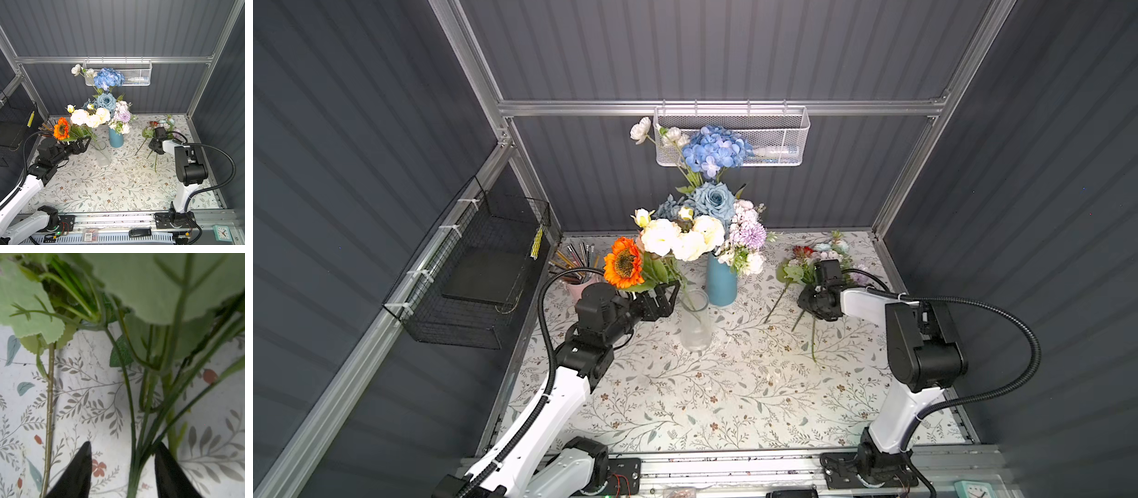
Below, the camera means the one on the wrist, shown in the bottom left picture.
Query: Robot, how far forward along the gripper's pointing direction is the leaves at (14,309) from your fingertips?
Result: 0.033 m
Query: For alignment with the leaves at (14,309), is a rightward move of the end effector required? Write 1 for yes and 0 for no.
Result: 0
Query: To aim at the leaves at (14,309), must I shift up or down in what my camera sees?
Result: up
